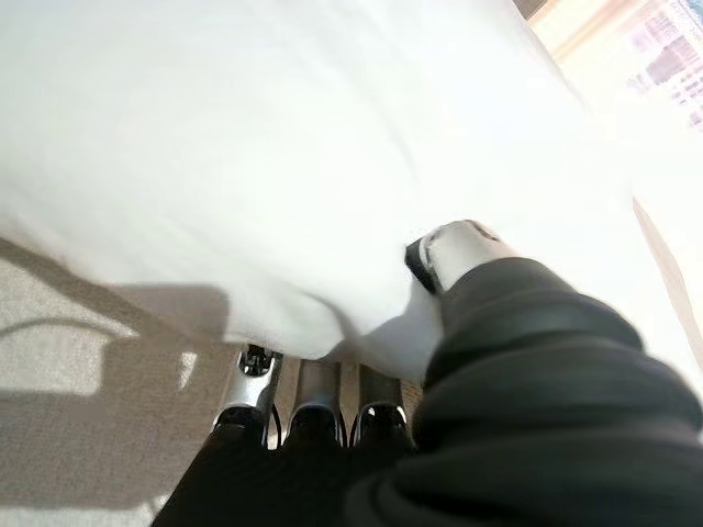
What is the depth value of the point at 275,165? Approx. 0.085 m
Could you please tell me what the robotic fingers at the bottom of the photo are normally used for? They are normally used for gripping and handling objects.
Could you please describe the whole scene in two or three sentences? A black robotic hand with silver-grey fingertips is close to a large piece of white, softly creased material in bright light. A beige-grey textured surface with dark shadows across it shows at the lower left. In the top right corner there is a washed-out, overexposed view with some pinkish detail.
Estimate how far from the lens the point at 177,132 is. Approx. 0.080 m
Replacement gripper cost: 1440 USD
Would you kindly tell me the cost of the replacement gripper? The replacement gripper costs 1440 USD.
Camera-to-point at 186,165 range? Approx. 0.081 m
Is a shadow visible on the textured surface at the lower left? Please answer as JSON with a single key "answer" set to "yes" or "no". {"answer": "yes"}
